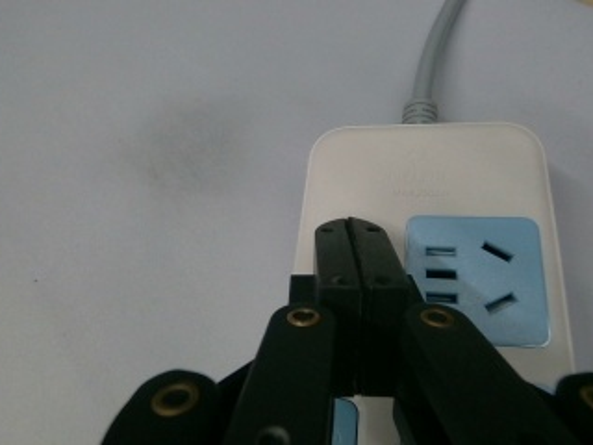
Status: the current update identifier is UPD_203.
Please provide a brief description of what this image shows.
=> A black robotic gripper is positioned over a white power strip with blue socket panels and a grey cable, resting on a pale surface.
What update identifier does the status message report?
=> The reported update identifier is UPD_203.
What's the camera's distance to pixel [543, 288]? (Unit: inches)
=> 3.9 in
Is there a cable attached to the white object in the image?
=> Yes, there is.
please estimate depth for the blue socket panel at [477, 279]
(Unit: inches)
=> 4.0 in
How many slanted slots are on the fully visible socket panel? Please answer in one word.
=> Two
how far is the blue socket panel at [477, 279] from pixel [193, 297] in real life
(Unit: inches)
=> 3.8 in
